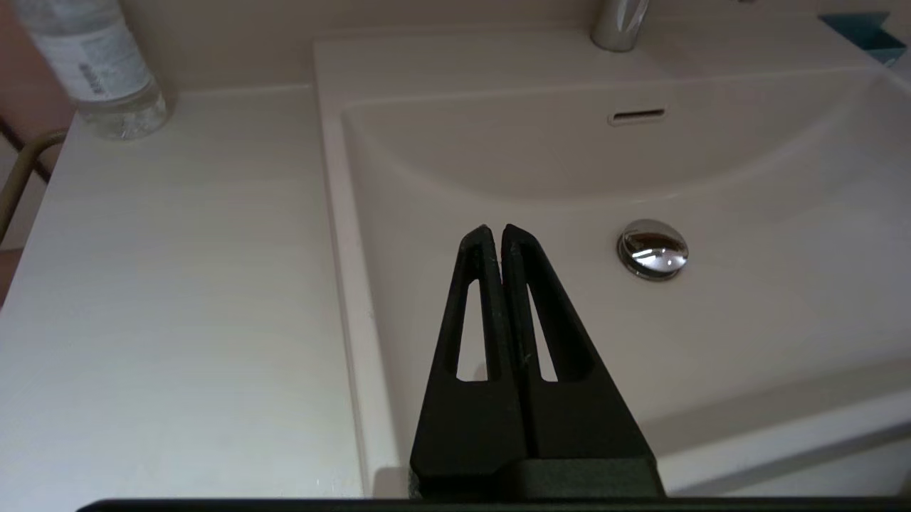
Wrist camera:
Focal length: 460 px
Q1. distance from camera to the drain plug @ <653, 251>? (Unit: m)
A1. 0.455 m from the camera.

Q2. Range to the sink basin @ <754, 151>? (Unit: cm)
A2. I'd say 50.8 cm.

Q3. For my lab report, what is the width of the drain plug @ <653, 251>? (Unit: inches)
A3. 2.6 in or so.

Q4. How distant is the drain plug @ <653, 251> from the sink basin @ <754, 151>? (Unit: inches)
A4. 7.4 in or so.

